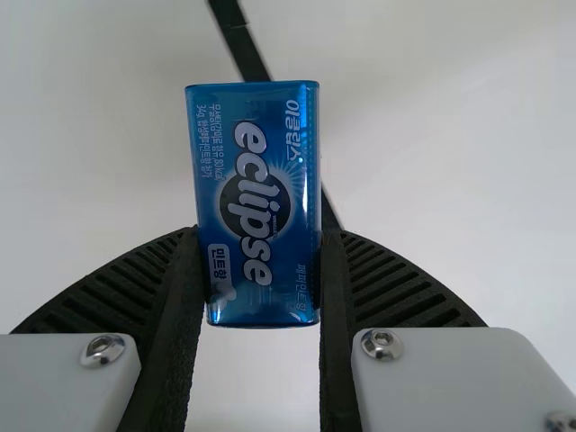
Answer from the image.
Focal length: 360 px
Input: is the spot at (332, 328) closer than 20 centimeters to the camera
(A) No
(B) Yes
Output: B
Input: I want to know how far the spot at (332, 328) is from the spot at (328, 157).
(A) 17.6 centimeters
(B) 8.3 centimeters
(C) 3.9 centimeters
Output: A
Input: How far is the spot at (278, 61) from where the picture was taken?
(A) 45.3 centimeters
(B) 6.4 centimeters
(C) 12.3 centimeters
(D) 23.6 centimeters
Output: D
Input: Camera distance of the spot at (328, 157)?
(A) 23.7 centimeters
(B) 34.0 centimeters
Output: A
